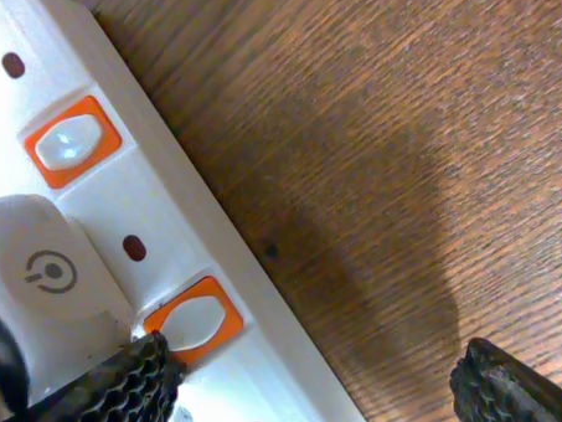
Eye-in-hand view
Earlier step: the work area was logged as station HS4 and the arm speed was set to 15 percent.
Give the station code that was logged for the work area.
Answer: HS4
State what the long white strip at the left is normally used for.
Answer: Powering several electrical devices
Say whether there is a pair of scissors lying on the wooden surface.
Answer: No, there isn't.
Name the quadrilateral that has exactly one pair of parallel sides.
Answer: A trapezoid (trapezium in British English)
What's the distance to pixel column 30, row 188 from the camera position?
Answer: 4 inches
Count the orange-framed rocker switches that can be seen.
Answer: There are two orange-framed rocker switches.
